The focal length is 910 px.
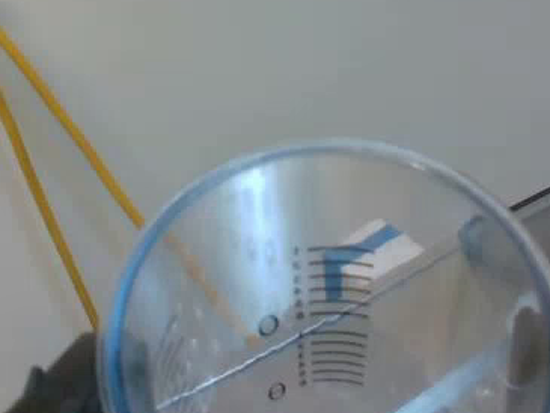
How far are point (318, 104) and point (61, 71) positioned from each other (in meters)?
0.30

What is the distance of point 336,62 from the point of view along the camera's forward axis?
105.2 centimetres

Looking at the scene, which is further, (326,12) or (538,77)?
(538,77)

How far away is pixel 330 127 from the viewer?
42.57 inches

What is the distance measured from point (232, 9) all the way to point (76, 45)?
17.0 centimetres

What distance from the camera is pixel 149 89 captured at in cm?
97.6

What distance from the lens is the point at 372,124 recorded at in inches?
43.42

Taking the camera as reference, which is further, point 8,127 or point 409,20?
point 409,20

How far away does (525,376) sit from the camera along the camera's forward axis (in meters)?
0.11

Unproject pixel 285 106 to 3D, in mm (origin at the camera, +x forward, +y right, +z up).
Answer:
(1047, 12, 115)

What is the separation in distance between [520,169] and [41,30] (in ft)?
2.12

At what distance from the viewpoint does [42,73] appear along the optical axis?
92.6 centimetres

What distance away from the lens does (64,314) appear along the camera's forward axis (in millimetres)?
1051

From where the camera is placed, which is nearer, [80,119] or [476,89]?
[80,119]

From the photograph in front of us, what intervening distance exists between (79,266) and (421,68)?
46.5 cm

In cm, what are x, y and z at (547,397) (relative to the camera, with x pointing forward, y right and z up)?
(10.0, 3.0, -2.1)

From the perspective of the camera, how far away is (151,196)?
1021 millimetres
